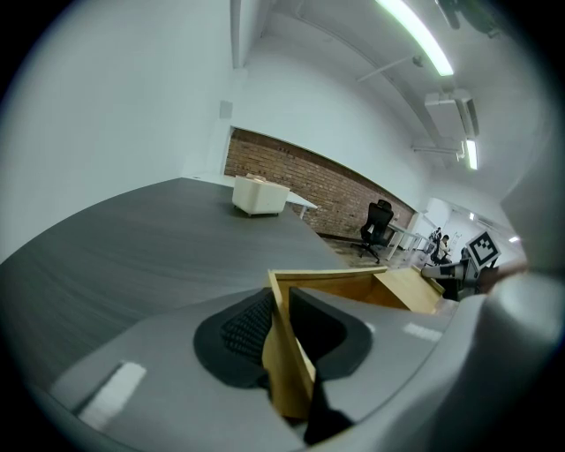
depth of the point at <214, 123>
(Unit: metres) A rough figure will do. Around 1.2 m
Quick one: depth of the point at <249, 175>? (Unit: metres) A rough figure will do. Around 0.5 m
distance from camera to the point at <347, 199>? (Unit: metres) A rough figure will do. Around 2.4 m
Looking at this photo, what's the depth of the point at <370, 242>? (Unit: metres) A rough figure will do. Around 2.1 m
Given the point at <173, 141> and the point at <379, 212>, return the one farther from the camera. The point at <379, 212>
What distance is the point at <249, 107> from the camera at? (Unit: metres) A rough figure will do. Around 1.3 m
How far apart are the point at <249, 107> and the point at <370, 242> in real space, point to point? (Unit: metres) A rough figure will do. Around 2.8 m
